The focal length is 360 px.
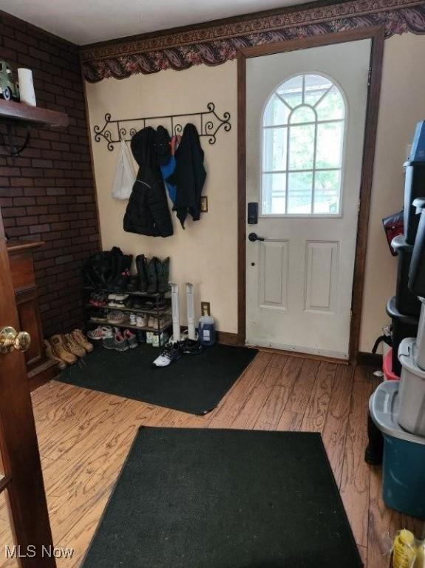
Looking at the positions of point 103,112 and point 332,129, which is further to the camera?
point 103,112

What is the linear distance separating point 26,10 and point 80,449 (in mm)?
2660

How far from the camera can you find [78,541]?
1.38 m

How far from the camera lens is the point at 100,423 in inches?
81.4

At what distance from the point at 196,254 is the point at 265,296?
2.17ft

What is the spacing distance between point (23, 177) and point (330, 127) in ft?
6.96

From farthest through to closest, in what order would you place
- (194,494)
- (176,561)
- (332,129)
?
(332,129)
(194,494)
(176,561)

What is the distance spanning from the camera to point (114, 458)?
179 cm

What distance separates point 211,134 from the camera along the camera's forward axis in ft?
8.96

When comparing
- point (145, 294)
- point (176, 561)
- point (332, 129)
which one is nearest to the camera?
point (176, 561)

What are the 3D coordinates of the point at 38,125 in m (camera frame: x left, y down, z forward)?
(1.14, -1.04, 2.40)

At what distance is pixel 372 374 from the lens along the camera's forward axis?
2514 mm

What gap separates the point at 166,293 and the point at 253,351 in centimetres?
86

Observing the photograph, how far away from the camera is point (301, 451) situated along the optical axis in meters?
1.82

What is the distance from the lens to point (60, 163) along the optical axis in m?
2.85

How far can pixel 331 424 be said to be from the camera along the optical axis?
2.02m

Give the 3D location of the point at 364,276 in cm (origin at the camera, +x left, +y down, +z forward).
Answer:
(-105, -5, 251)

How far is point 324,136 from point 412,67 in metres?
0.59

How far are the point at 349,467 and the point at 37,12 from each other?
10.5ft

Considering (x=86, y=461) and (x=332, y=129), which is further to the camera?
(x=332, y=129)

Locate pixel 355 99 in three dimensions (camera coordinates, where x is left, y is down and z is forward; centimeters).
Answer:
(-90, -117, 231)

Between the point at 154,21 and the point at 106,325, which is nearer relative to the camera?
the point at 154,21

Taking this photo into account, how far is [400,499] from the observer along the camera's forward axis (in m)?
1.45
